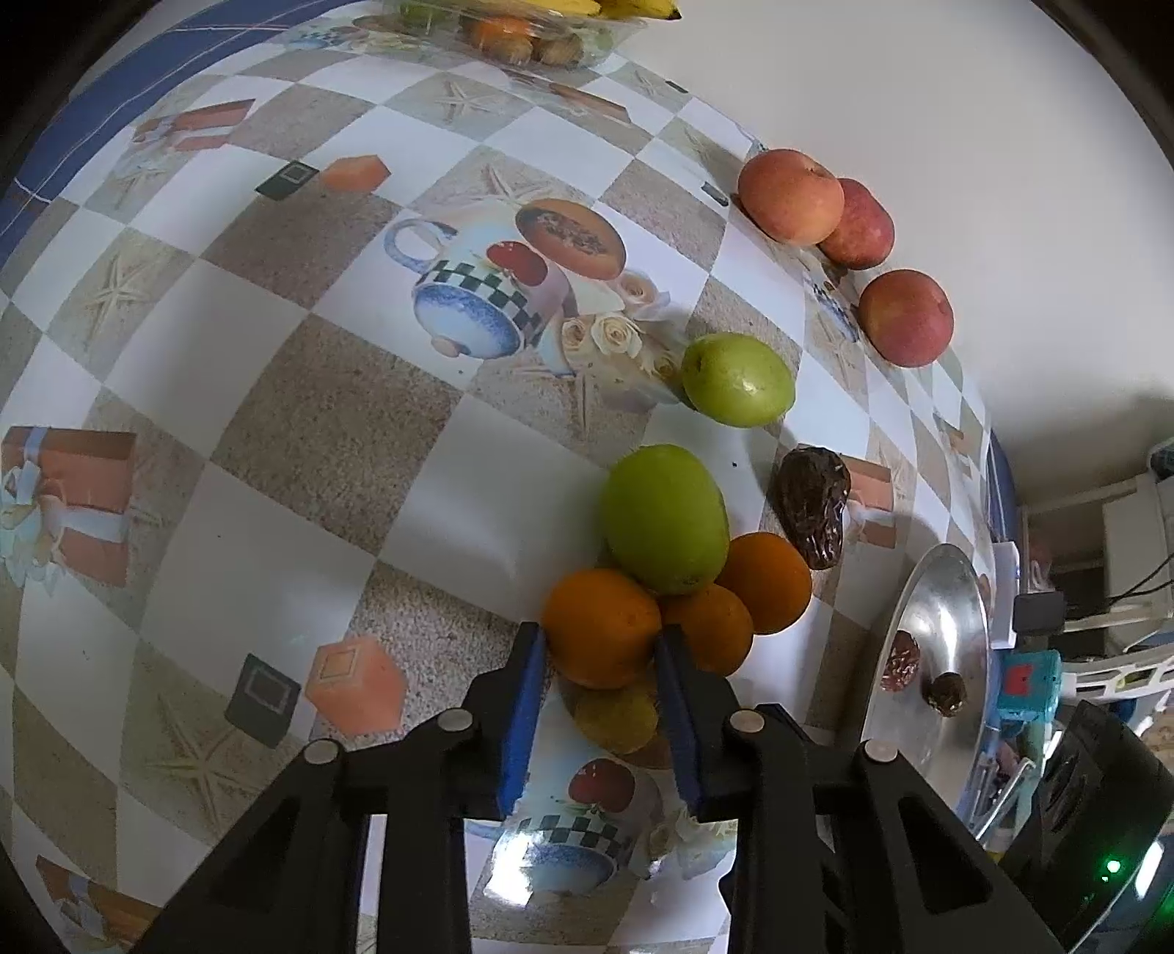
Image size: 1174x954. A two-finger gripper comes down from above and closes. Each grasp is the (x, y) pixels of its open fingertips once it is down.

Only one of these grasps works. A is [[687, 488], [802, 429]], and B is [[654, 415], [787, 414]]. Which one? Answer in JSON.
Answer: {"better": "B", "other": "slips"}

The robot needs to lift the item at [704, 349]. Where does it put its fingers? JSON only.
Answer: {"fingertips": [[699, 326], [704, 457]]}

